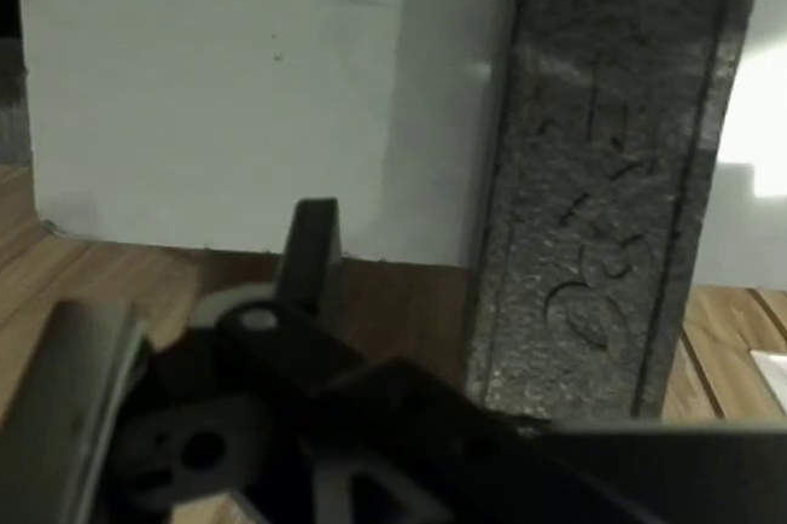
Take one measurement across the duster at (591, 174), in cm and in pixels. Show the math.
Actual span ≈ 5.3 cm
Endpoints: (488, 157), (707, 193)
Span in the image = sqrt((707 - 488)^2 + (193 - 157)^2) = 222 px
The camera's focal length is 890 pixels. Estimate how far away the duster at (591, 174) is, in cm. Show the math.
Depth = focal length * actual span / span in the image = 890 * 5.3 / 222 = 21.2 cm
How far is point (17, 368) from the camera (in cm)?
77.7
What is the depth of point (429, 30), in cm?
23.0
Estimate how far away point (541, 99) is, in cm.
21.6
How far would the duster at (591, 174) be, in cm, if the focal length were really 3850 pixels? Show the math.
Depth = focal length * actual span / span in the image = 3850 * 5.3 / 222 = 91.9 cm
